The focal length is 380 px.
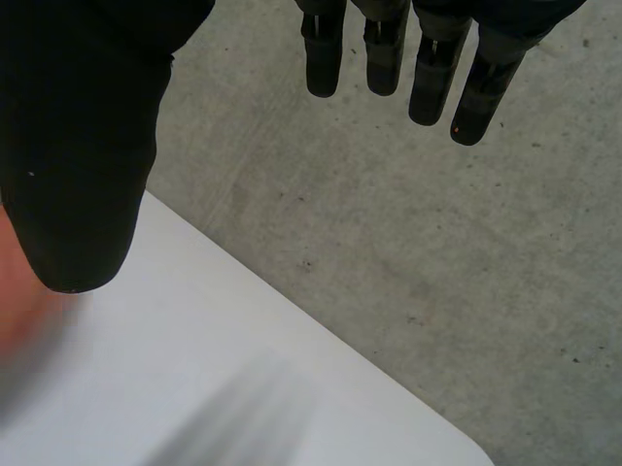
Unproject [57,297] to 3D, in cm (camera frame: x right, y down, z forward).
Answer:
(-25.6, 6.9, 38.8)

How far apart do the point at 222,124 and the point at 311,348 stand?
0.44 metres

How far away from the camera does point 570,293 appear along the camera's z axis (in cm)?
58.1

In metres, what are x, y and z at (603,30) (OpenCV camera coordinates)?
(0.419, -0.283, 0.539)

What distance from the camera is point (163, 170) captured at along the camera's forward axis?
767 mm

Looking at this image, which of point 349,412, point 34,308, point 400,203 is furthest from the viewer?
point 400,203

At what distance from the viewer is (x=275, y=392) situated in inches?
17.87

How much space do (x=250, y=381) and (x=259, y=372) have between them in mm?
23

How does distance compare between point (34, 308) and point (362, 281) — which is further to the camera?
point (362, 281)

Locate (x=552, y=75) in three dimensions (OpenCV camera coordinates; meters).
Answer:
(0.362, -0.229, 0.561)

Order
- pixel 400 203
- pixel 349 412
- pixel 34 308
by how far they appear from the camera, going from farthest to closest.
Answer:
1. pixel 400 203
2. pixel 349 412
3. pixel 34 308

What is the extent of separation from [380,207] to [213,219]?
322 millimetres

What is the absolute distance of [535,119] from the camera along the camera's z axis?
57.3 centimetres

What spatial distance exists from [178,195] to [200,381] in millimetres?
451

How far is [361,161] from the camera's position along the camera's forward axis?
65.3 cm

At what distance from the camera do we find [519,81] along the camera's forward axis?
0.57 m

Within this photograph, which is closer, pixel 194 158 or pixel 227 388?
pixel 227 388

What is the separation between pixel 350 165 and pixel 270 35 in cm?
27.4

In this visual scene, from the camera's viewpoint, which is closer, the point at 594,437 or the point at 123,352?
the point at 123,352

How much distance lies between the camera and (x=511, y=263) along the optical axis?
0.60 metres

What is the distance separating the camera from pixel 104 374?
343 millimetres

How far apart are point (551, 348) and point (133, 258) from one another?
2.113ft

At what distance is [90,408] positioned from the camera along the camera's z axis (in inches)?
12.10
